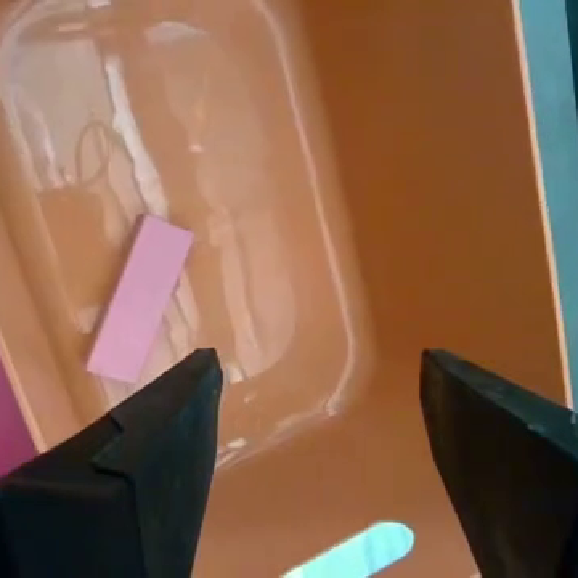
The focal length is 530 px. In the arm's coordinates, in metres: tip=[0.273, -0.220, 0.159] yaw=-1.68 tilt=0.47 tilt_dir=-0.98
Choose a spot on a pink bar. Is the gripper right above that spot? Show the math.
Pink bar: pixel (140, 301)
Going straight down, the gripper lands at: (167, 310)
Error right in the picture ≈ -0.016 m
Error up in the picture ≈ 0.006 m
Picture right, in the arm's axes = (cos(yaw), sin(yaw)) = (cos(-1.68), sin(-1.68)) = (-0.109, -0.994)
Picture up, in the arm's axes = (-sin(yaw), cos(yaw)) = (0.994, -0.109)
Move = error right × picture right + error up × picture up = -0.016 × (-0.109, -0.994) + 0.006 × (0.994, -0.109) = (0.008, 0.015) m
Target = tip + move = (0.273, -0.220) + (0.008, 0.015) = (0.281, -0.205) m
Length of the move = √(0.008² + 0.015²) = 0.017 m
Lined up (within 0.02 m)? 0.017 < 0.02, so yes
